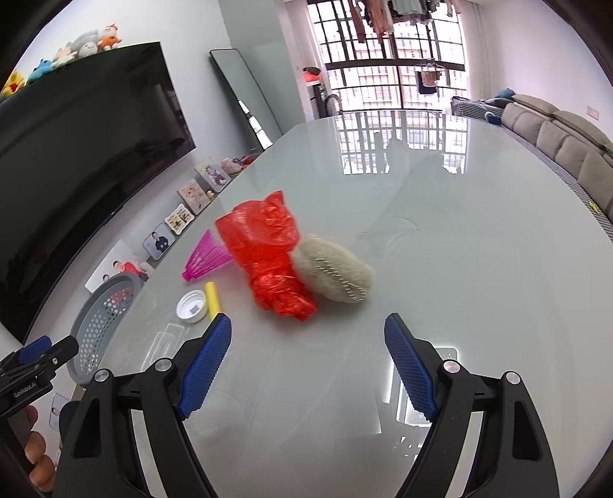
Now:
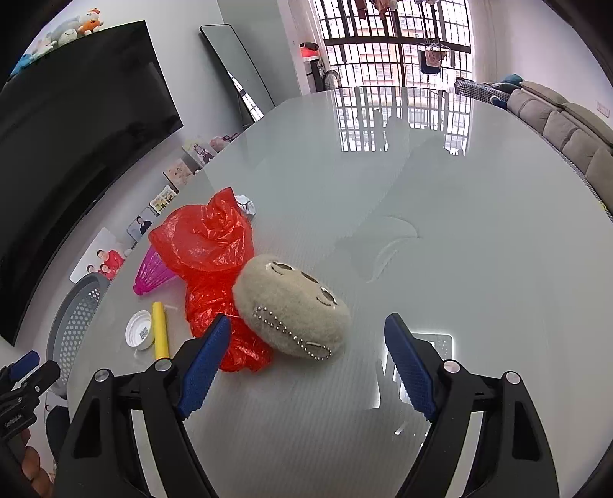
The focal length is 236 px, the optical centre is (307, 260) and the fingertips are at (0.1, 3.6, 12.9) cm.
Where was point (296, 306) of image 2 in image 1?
[342, 259]
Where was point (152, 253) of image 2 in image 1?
[207, 242]
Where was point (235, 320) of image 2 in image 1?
[291, 280]
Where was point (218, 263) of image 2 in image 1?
[277, 241]
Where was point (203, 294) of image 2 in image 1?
[264, 263]
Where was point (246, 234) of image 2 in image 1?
[295, 223]
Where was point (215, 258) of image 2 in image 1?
[274, 238]
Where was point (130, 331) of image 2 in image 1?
[180, 308]
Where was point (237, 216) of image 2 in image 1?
[287, 211]
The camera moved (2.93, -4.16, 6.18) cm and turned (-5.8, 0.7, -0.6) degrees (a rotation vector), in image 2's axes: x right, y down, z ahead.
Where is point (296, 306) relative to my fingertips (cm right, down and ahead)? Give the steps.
Same point in image 1: (342, 259)
Lens distortion: small
Corrected for the turn = (342, 259) rotated by (5.8, -0.7, 0.6) degrees = (339, 235)
Shift in y = 235 − 306 = -71 px
Pixels from centre = 235 − 260 = -25 px
Depth = (focal length × move down − pixels from centre × move ahead) ÷ shift = (236 × (-4.16) − (-25) × 6.18) ÷ (-71) = (-981.76 − (-154.5)) ÷ (-71) = -827.26 ÷ (-71) = 11.7 cm
Right of the camera = (x − centre x) × depth ÷ focal length = (296 − 307) × 11.7 ÷ 236 = -0.5 cm
Down from the camera = (y − centre y) × depth ÷ focal length = (306 − 260) × 11.7 ÷ 236 = 2.3 cm
From the fingertips = (right, down, depth) − fingertips = (-0.5, 2.3, 11.7) − (0.1, 3.6, 12.9) = (-0.6, -1.3, -1.2) cm
Would the fingertips close on that exact spot? maybe
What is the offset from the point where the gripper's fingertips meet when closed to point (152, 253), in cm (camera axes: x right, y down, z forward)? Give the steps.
Same point in image 1: (207, 242)
Lens distortion: too large to triangulate
Depth by eye ≈ 21.1 cm
Right of the camera ≈ -16.5 cm
Down from the camera ≈ -0.8 cm
From the fingertips = (right, down, depth) − fingertips = (-16.5, -0.8, 21.1) − (0.1, 3.6, 12.9) = (-16.6, -4.4, 8.2) cm
Would the fingertips close on that exact spot? no
